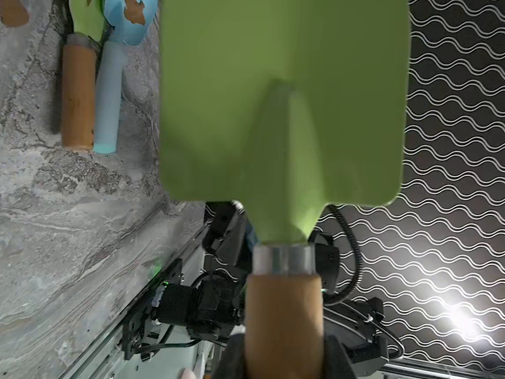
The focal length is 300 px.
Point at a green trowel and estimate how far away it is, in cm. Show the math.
Pixel: (285, 43)
Edges: (179, 199), (392, 199)
Span in the image = 392 - 179 = 213 px
Actual span ~ 6.7 cm
Depth = focal length * actual span / span in the image = 300 * 6.7 / 213 = 9.4 cm
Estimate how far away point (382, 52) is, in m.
0.095
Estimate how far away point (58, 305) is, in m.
0.291
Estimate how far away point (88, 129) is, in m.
0.247
